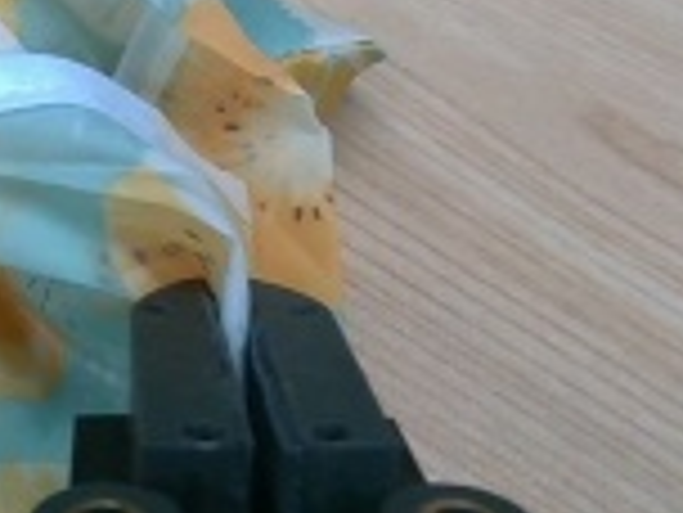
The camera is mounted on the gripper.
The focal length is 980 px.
The real-world distance between the spot at [671, 47] and the spot at [96, 159] is approximately 11.0cm.
In camera coordinates, the spot at [96, 159] has a depth of 10.1cm.
From the lens, the spot at [402, 371] is about 14.0cm away.
As the crow flies, the spot at [658, 510] to the spot at [20, 312] is 8.7cm.
In the depth comparison of the spot at [658, 510] and the spot at [581, 128], the closer one is the spot at [658, 510].
The segment joining the spot at [581, 128] and the spot at [402, 371] has a length of 5.2cm.
